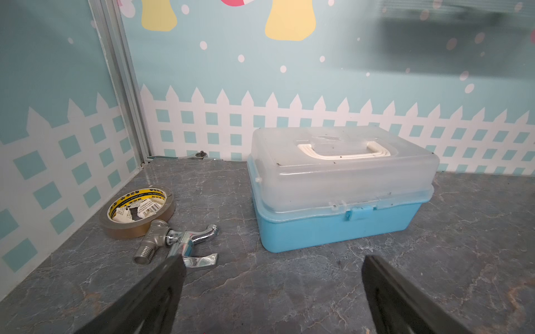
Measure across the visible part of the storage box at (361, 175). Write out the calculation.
Real span ≈ 26.0 cm
Edge pixels: (252, 193), (438, 163)
Span in pixels = √((438 − 252)² + (193 − 163)²) = 188 px
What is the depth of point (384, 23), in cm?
39.2
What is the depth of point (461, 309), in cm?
21.7
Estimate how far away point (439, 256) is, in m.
0.277
